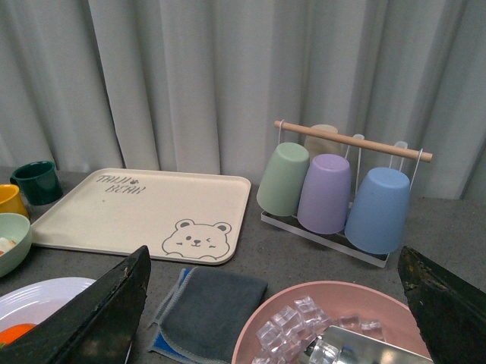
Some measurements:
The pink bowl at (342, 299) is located 26.5 cm from the end effector's fingertips.
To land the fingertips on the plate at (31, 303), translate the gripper 28.7 cm to the left, 26.2 cm down and 18.6 cm forward.
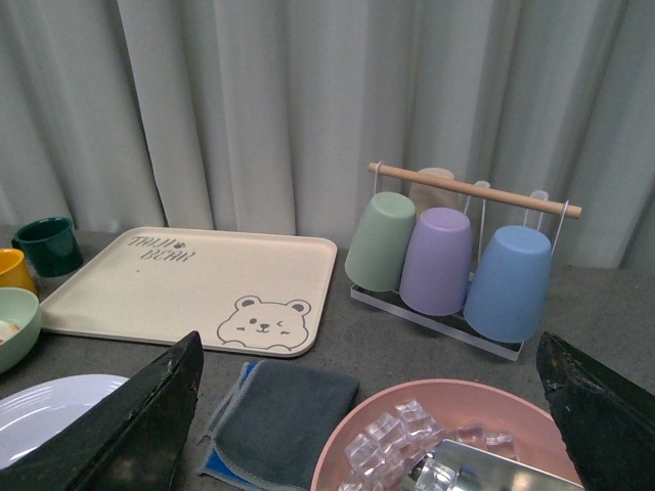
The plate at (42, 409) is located 43.1 cm from the end effector's fingertips.
